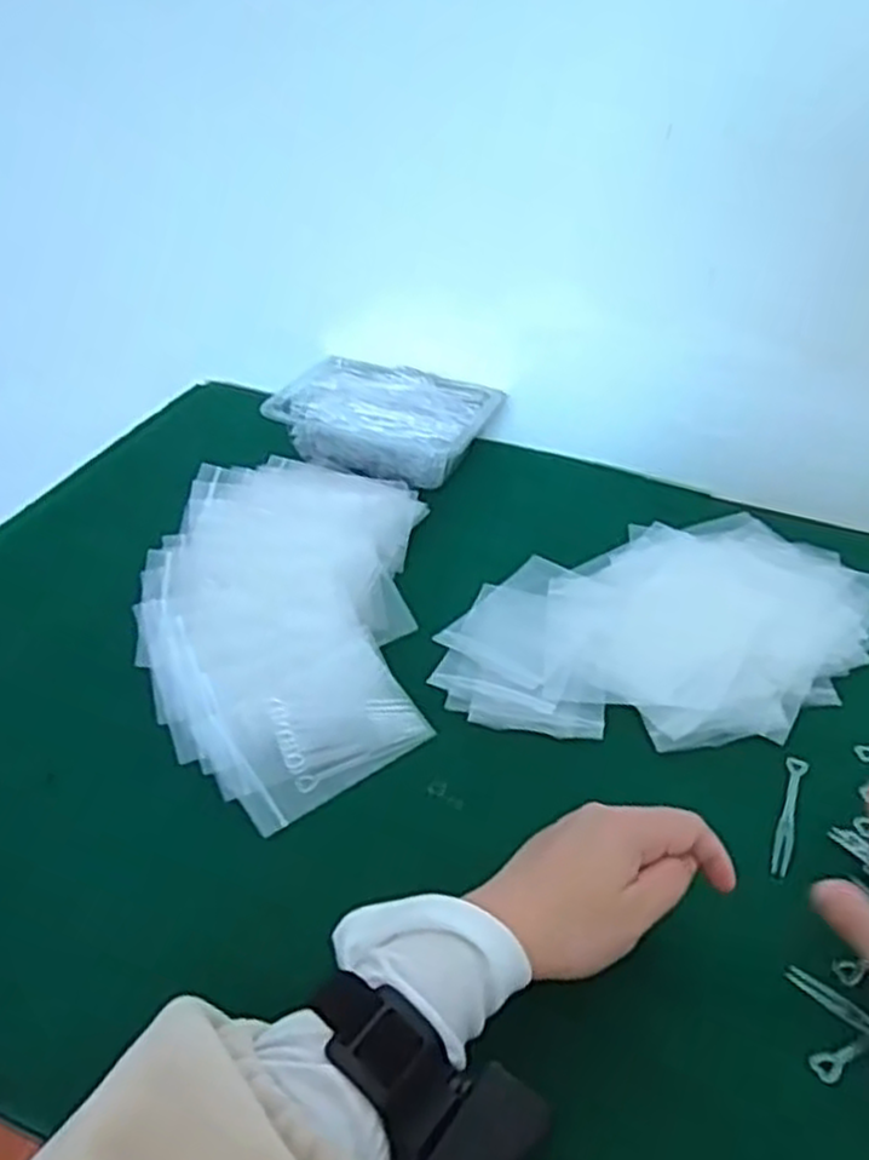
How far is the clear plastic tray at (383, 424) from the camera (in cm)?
79.1
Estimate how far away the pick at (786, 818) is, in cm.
51.0
